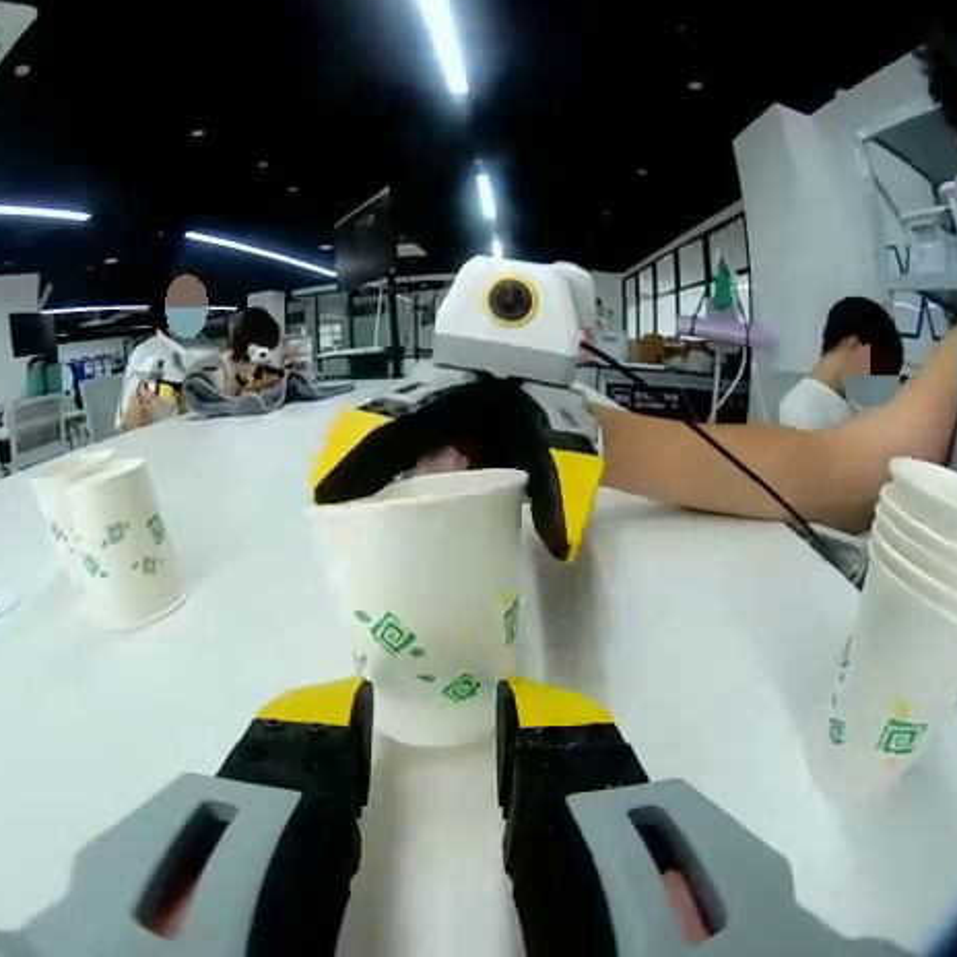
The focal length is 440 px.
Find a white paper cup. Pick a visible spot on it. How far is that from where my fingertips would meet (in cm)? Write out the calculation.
Where the fingertips would meet: at (437, 653), depth ≈ 12.4 cm
White paper cup: at (419, 555), depth ≈ 10.8 cm
Forward = object depth - fingertip depth = 10.8 - 12.4 = -1.6 cm
Right of the fingertips ≈ -0.4 cm
Down from the fingertips ≈ -3.3 cm
Total distance = sqrt(forward^2 + right^2 + down^2) = sqrt((-1.6)^2 + (-0.4)^2 + (-3.3)^2) = 3.7 cm
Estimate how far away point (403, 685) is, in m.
0.119
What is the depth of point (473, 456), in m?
0.239
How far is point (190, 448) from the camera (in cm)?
62.2
